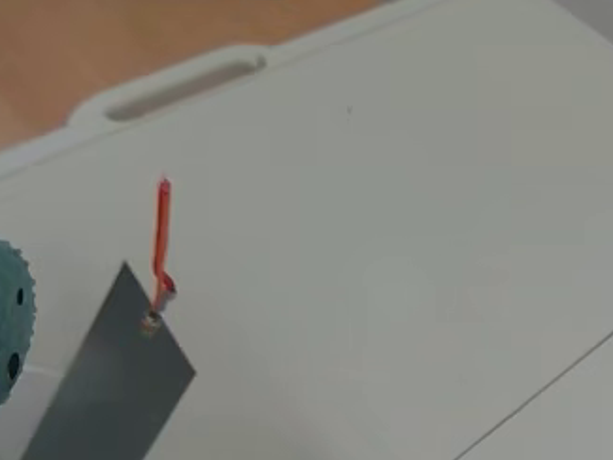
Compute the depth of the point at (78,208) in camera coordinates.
roughly 39 cm
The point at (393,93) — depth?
roughly 45 cm
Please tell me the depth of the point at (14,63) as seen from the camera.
roughly 77 cm
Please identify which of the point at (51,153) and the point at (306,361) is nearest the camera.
the point at (306,361)
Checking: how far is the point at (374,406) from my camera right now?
roughly 33 cm
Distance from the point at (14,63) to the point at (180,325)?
roughly 52 cm
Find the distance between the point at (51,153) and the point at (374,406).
roughly 22 cm
